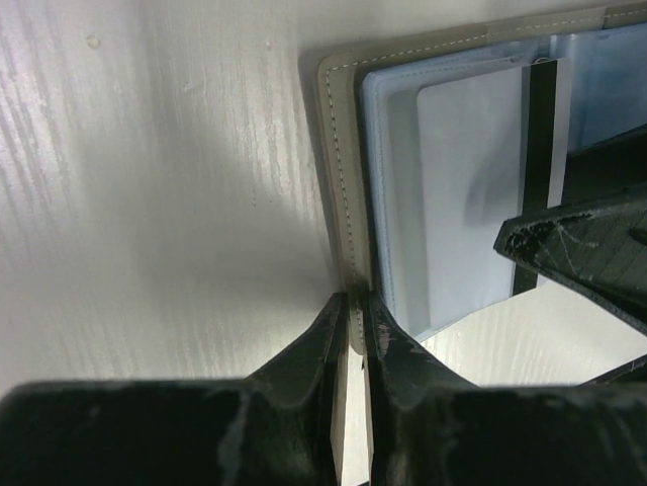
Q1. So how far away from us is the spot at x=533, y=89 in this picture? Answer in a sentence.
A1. The camera is separated from the spot at x=533, y=89 by 12.8 cm.

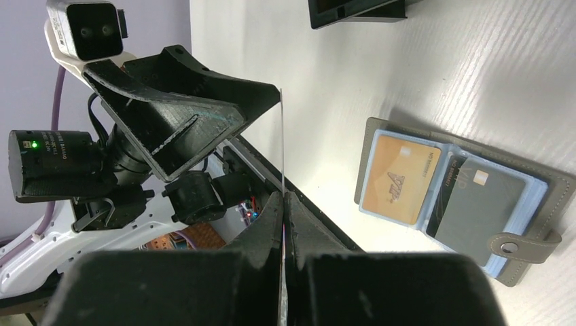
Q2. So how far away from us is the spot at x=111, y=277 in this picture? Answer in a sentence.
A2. The camera is separated from the spot at x=111, y=277 by 3.2 cm.

